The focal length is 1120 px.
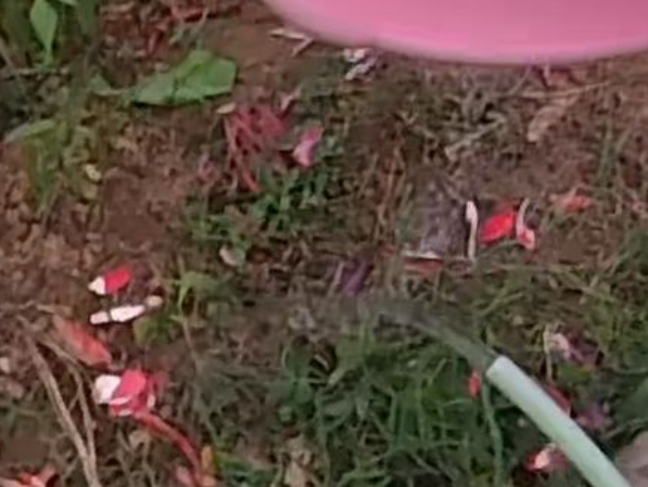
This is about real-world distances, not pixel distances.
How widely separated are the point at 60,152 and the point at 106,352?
18.1 cm

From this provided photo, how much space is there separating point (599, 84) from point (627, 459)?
36.8 centimetres

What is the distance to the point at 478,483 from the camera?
2.649ft

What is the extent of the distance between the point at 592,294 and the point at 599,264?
0.107 feet

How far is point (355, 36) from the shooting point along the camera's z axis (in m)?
0.75

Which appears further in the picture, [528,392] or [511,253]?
[511,253]

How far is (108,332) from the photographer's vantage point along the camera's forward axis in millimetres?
905

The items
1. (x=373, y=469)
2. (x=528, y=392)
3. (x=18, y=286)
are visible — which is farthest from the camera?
(x=18, y=286)

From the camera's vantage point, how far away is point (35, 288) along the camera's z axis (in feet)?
3.01

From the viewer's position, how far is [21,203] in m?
0.95

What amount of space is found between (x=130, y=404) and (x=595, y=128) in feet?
1.53

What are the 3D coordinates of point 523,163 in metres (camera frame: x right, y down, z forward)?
(0.173, -0.069, 0.971)

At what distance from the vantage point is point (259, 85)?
0.98 meters

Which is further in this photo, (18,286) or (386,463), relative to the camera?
(18,286)

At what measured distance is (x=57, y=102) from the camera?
94.3cm

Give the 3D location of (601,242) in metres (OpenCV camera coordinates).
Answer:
(0.235, -0.001, 0.949)

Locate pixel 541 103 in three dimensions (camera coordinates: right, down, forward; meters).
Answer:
(0.193, -0.124, 0.997)

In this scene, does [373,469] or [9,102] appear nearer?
[373,469]

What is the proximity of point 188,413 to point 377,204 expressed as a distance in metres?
0.23

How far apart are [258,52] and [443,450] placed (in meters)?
0.40

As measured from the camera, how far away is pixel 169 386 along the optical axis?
0.90 metres

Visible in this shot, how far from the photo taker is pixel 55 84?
0.95 metres

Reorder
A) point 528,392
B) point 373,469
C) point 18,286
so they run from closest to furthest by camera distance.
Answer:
point 528,392 < point 373,469 < point 18,286
